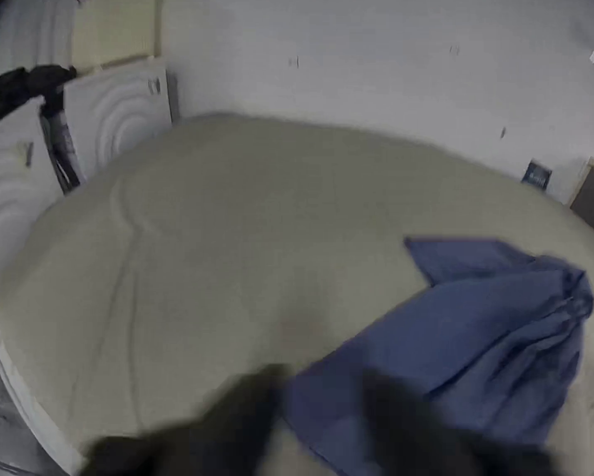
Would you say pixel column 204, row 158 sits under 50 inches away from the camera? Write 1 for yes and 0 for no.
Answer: 1
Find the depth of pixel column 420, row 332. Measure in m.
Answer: About 0.192 meters
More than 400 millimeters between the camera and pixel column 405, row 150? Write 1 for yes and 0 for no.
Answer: 1
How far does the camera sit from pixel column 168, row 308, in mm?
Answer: About 237 millimeters
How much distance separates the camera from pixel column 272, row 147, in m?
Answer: About 0.618 meters
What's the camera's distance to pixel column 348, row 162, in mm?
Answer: About 558 millimeters
